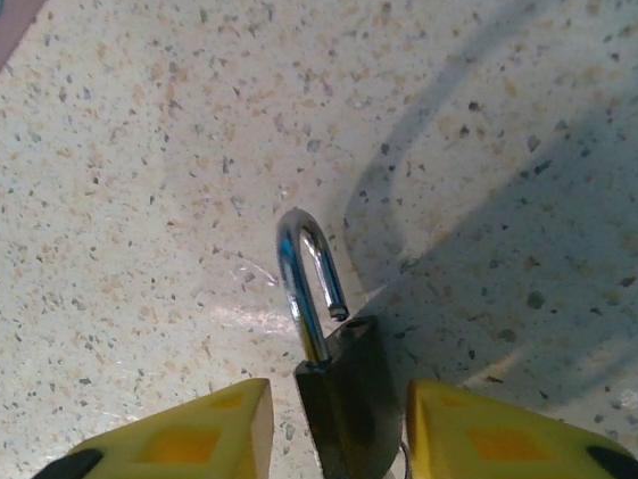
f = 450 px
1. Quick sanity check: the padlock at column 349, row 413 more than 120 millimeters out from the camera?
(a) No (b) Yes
(a)
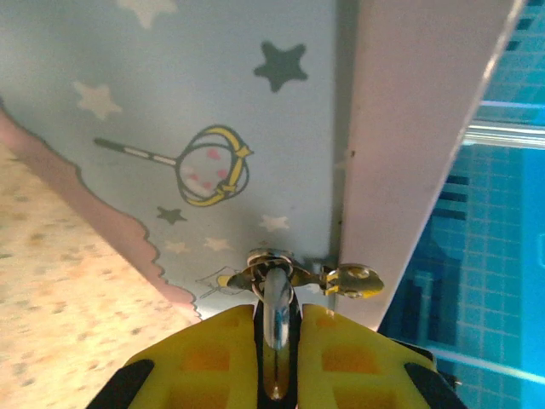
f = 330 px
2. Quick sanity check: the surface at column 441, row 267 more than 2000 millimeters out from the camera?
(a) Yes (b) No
(b)
